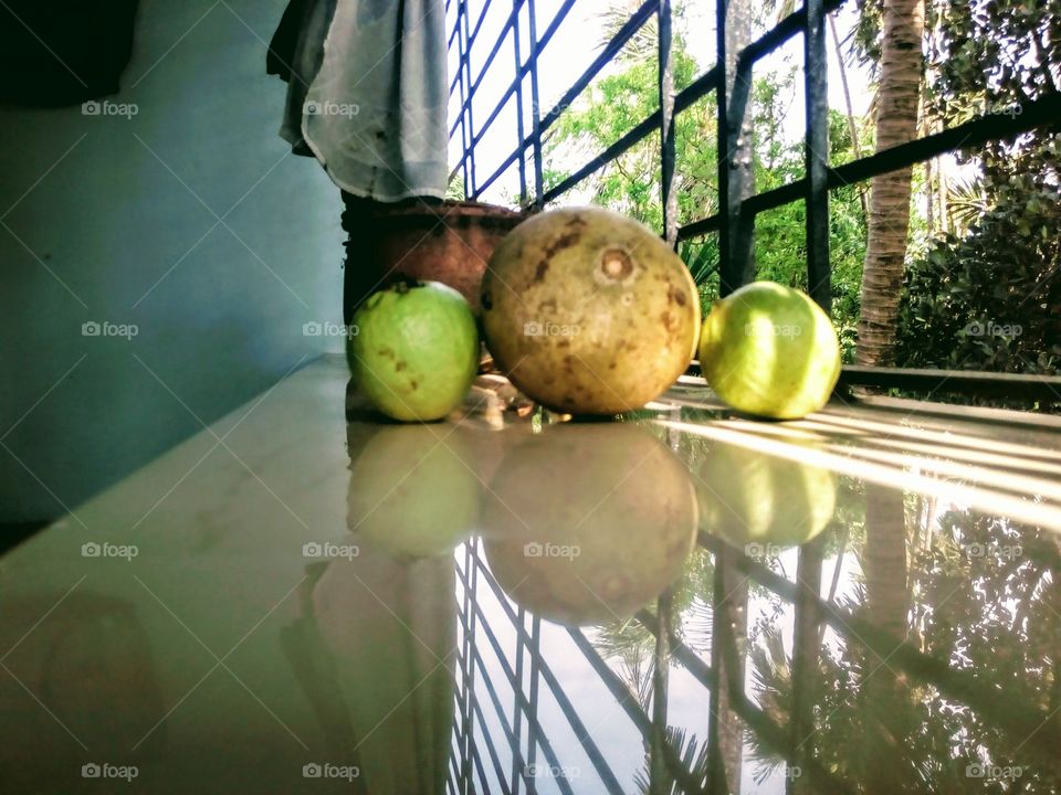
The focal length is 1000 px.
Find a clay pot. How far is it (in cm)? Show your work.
Pixel: (423, 244)
Edge pixels: (348, 255), (525, 215)
Size in pixels = √((525 - 348)² + (255 - 215)²) = 181 px
Physical size ≈ 20.0 cm
Distance = focal length × physical size / size in pixels = 1000 × 20.0 / 181 = 110.5 cm
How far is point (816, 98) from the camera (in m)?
0.885
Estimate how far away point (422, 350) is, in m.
0.776
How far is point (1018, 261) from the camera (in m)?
1.542
